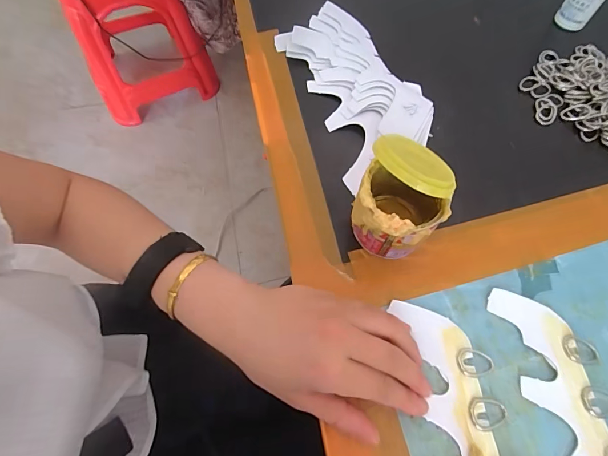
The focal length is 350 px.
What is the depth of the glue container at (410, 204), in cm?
27.9
